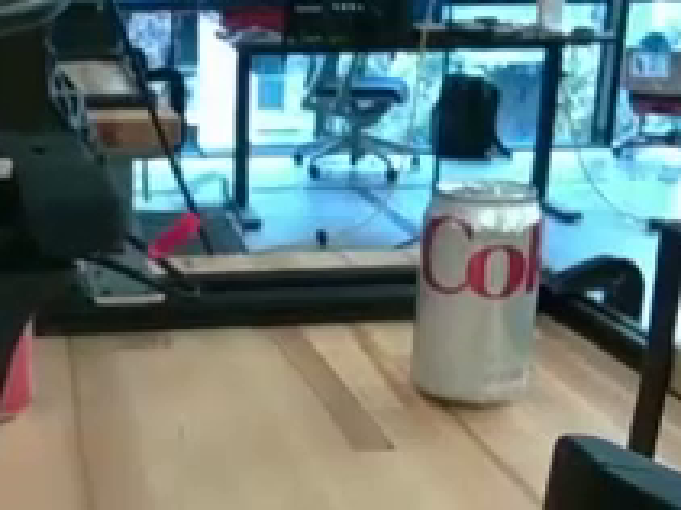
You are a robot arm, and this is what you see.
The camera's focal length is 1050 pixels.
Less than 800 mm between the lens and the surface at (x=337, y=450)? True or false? true
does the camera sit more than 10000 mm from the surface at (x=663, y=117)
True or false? false
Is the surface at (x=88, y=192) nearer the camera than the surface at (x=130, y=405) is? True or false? true
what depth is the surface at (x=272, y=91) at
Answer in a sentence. It's about 4407 mm away.
